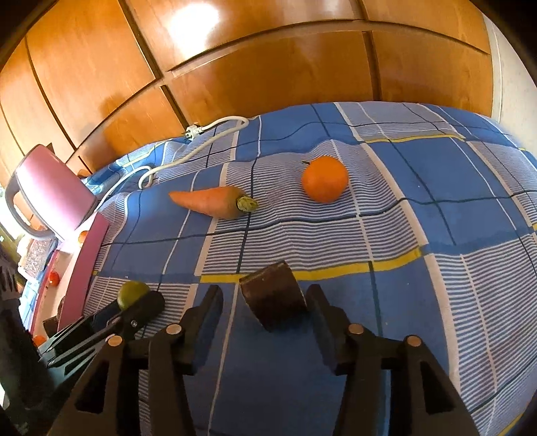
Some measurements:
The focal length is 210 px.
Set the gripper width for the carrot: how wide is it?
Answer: 2.9 cm
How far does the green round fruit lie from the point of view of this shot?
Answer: 13.9 cm
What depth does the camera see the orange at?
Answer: 14.8 cm
